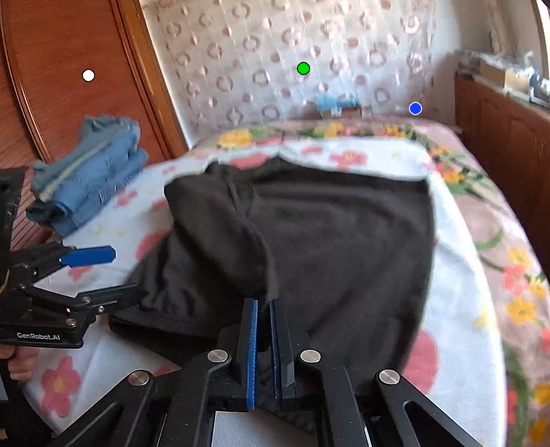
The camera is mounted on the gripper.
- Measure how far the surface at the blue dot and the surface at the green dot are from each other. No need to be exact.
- ~103 cm
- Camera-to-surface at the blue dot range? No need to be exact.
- ~184 cm
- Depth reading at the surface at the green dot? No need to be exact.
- ~190 cm
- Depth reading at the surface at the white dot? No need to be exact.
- ~82 cm
